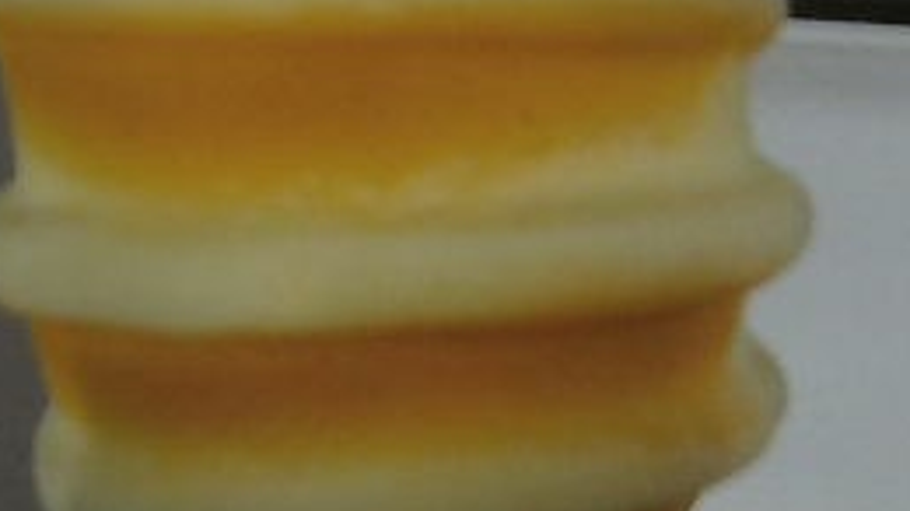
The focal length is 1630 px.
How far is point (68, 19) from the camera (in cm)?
10.6
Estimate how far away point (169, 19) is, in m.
0.101
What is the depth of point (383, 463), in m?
0.102
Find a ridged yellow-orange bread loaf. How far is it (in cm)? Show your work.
Pixel: (390, 218)
Endpoints: (2, 70), (734, 467)
Span in pixels = √((734 − 2)² + (467 − 70)²) = 833 px
Actual span ≈ 5.7 cm
Depth = focal length × actual span / span in pixels = 1630 × 5.7 / 833 = 11.2 cm
